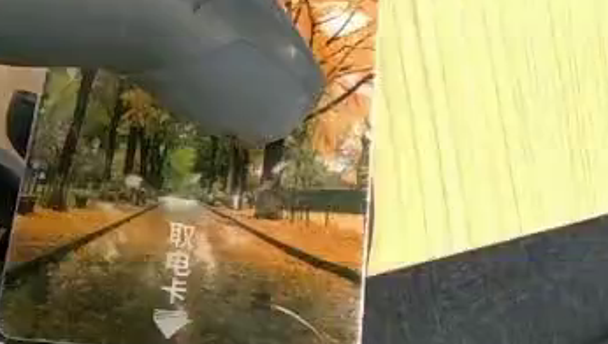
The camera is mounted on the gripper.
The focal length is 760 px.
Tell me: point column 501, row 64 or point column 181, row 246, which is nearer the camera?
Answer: point column 181, row 246
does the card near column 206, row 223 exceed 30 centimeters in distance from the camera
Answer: no
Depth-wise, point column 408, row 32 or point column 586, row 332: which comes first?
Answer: point column 408, row 32
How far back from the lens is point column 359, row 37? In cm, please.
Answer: 12.6 centimeters
